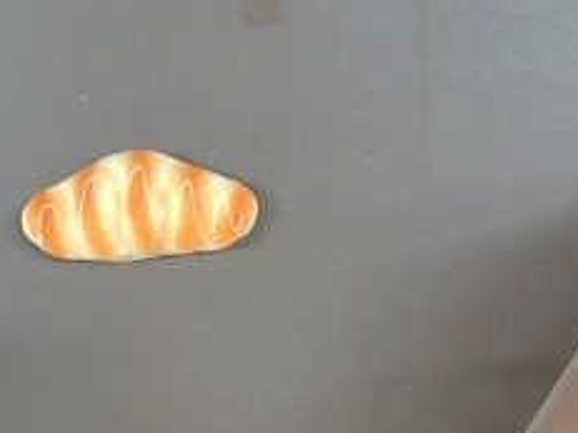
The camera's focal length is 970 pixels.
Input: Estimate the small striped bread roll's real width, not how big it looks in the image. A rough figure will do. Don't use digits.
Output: six centimetres
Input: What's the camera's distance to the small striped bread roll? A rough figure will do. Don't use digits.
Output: fifty-five centimetres
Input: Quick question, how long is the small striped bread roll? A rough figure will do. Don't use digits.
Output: thirteen centimetres
